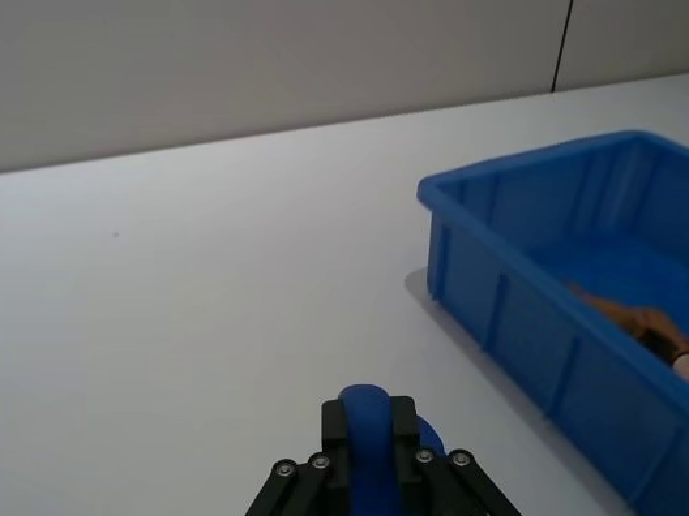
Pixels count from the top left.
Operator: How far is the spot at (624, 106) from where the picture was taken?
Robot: Approximately 57.3 centimeters.
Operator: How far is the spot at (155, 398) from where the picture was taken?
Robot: Approximately 23.7 centimeters.
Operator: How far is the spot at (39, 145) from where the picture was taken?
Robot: Approximately 41.8 centimeters.
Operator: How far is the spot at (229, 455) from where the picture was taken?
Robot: Approximately 21.8 centimeters.
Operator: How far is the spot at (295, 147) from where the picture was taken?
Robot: Approximately 46.7 centimeters.
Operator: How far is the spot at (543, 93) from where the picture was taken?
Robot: Approximately 60.4 centimeters.
